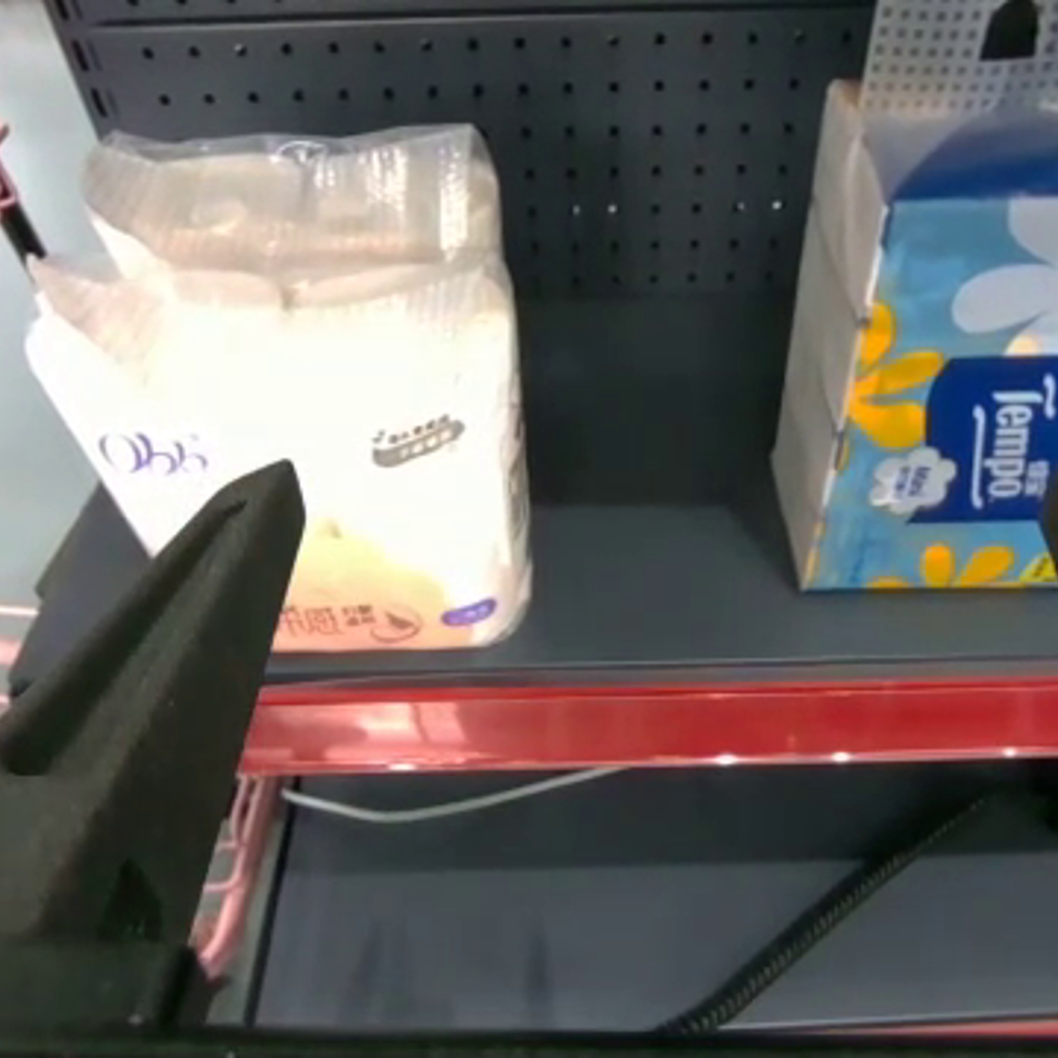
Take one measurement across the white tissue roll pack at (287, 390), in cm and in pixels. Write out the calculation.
True size: about 15.9 cm
Edges: (52, 397), (519, 384)
Size in pixels = sqrt((519 - 52)^2 + (397 - 384)^2) = 467 px
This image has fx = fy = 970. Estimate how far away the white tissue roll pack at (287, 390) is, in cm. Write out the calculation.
Distance from the camera = focal length * true size / size in pixels = 970 * 15.9 / 467 = 33.0 cm
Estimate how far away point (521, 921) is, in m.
0.76
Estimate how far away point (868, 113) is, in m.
0.33
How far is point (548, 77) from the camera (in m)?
0.52
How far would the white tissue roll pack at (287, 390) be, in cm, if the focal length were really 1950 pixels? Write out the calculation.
Distance from the camera = focal length * true size / size in pixels = 1950 * 15.9 / 467 = 66.4 cm
